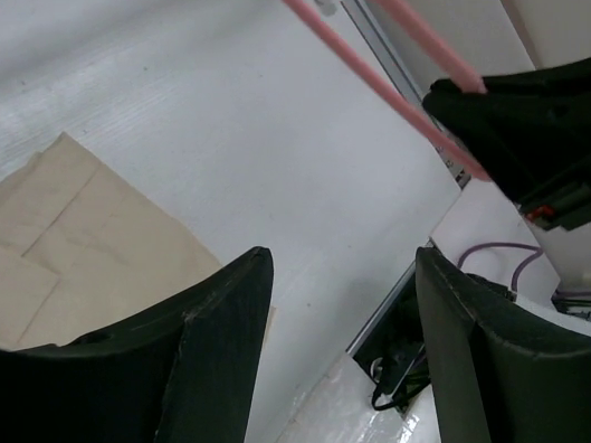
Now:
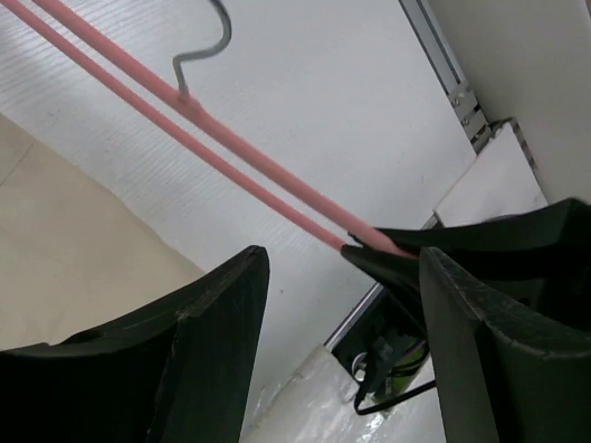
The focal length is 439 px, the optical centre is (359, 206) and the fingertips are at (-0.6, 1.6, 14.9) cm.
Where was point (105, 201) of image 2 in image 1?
[178, 230]
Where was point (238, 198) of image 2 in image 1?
[271, 228]
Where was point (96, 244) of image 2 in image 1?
[171, 263]
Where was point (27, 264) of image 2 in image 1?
[123, 276]
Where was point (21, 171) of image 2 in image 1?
[123, 207]
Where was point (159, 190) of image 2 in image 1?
[213, 223]
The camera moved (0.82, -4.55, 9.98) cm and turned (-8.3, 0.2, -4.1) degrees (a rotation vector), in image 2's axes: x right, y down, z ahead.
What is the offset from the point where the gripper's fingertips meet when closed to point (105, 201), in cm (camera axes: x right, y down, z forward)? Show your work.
Match in image 1: (178, 230)
Lens distortion: small
Corrected for the turn = (178, 230) rotated by (8.3, -0.2, 4.1) degrees = (176, 153)
Shift in x = 176 - 105 = 71 px
Pixels from centre = 176 - 359 = -183 px
Depth = (focal length · move right - pixels from centre · move ahead) / shift = (439 · 0.82 - (-183) · 9.98) / 71 = (359.98 - (-1826.34)) / 71 = 2186.32 / 71 = 30.8 cm
Right of the camera ≈ -18.0 cm
Down from the camera ≈ -0.3 cm
Offset = (right, down, depth) - fingertips = (-18.0, -0.3, 30.8) - (-0.6, 1.6, 14.9) = (-17.4, -1.9, 15.9) cm
If I closed now, would that point be between the fingertips? no
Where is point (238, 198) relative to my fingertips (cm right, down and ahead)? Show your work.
Match in image 1: (271, 228)
Lens distortion: small
Corrected for the turn = (271, 228) rotated by (8.3, -0.2, 4.1) degrees = (270, 158)
Shift in y = 158 - 198 = -40 px
Pixels from centre = 158 - 206 = -48 px
Depth = (focal length · move down - pixels from centre · move ahead) / shift = (439 · (-4.55) - (-48) · 9.98) / (-40) = (-1997.45 - (-479.04)) / (-40) = -1518.41 / (-40) = 38.0 cm
Right of the camera = (x - centre x) · depth / focal length = (238 - 359) · 38.0 / 439 = -10.5 cm
Down from the camera = (y - centre y) · depth / focal length = (198 - 206) · 38.0 / 439 = -0.7 cm
Offset = (right, down, depth) - fingertips = (-10.5, -0.7, 38.0) - (-0.6, 1.6, 14.9) = (-9.9, -2.3, 23.1) cm
If I closed now, would that point be between the fingertips? no
